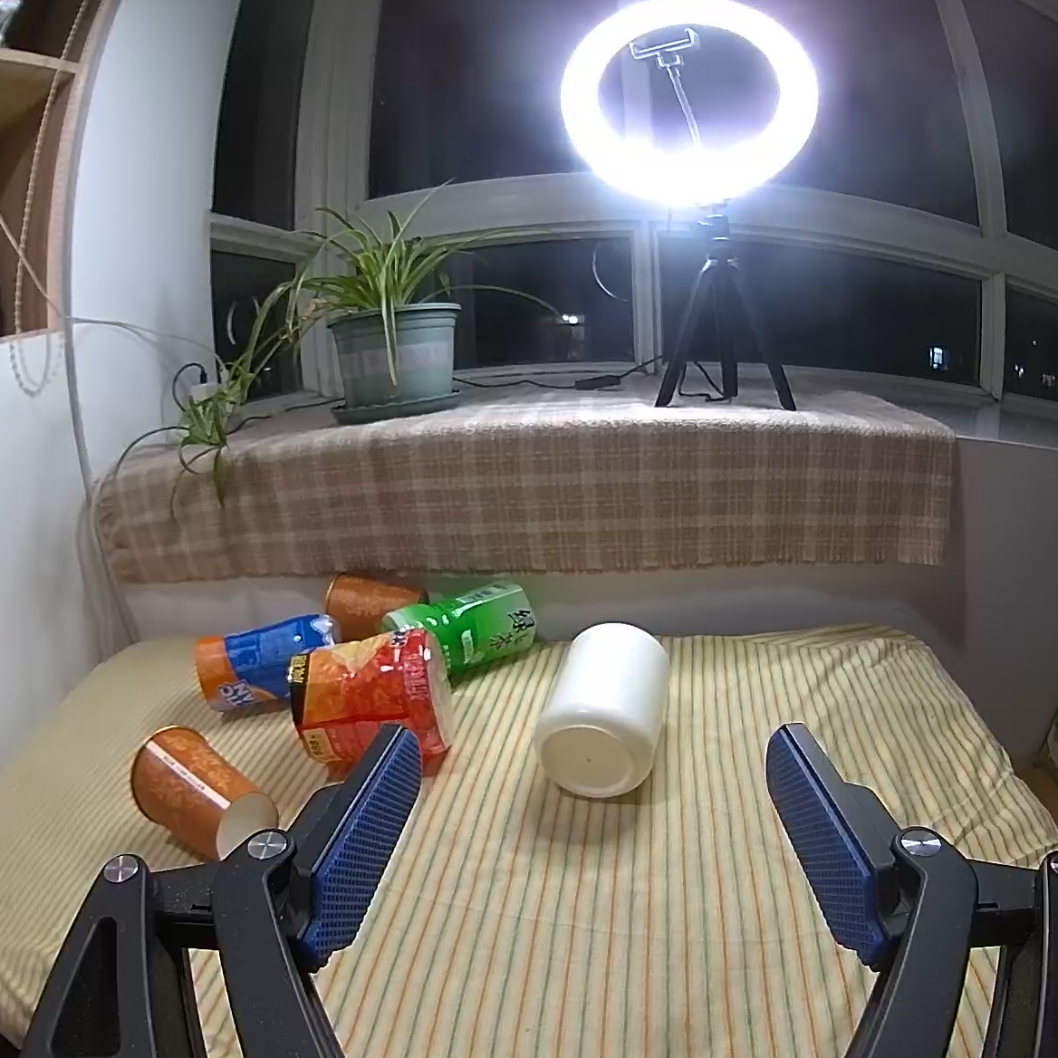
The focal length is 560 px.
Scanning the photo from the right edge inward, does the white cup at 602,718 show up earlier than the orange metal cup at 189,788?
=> Yes
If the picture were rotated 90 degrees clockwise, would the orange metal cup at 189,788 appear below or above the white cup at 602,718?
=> Above
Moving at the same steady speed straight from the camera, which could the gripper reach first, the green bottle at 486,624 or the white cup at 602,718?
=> The white cup
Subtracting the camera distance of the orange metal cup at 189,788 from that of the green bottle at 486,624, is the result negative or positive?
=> Positive
